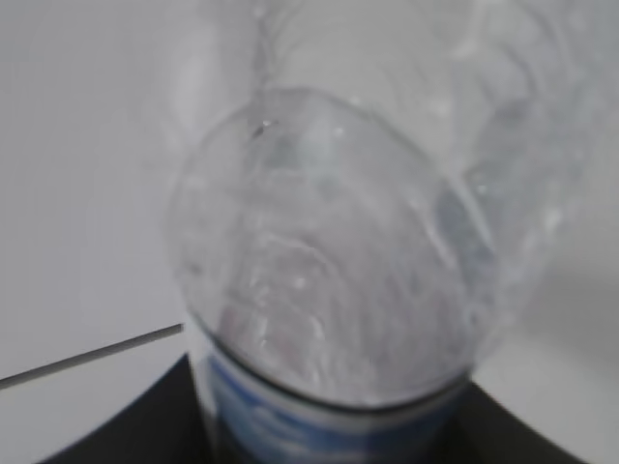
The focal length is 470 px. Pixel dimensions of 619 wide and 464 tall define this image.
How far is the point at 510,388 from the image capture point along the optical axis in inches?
10.43

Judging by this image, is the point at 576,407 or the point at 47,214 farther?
the point at 47,214

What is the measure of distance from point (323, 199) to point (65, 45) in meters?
0.189

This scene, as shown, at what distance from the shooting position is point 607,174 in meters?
0.203

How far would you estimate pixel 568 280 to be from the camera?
22.6cm

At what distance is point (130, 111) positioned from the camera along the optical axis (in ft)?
1.028

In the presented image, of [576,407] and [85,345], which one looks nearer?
[576,407]

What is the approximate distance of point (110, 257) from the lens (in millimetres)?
319

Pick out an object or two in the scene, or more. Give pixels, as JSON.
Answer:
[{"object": "bottle", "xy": [329, 262]}]

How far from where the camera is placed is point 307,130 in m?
0.290

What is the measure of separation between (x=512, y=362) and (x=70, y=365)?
0.273 meters

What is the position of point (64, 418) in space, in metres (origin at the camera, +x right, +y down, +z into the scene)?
(-0.160, 0.132, 0.313)

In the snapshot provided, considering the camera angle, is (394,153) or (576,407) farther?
(394,153)

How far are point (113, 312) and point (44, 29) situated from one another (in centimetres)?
18.3

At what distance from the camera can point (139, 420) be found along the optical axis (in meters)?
0.071

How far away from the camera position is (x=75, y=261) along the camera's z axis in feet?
1.013

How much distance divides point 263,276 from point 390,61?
16.9 centimetres

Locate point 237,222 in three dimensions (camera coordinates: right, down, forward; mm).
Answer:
(-38, 3, 248)
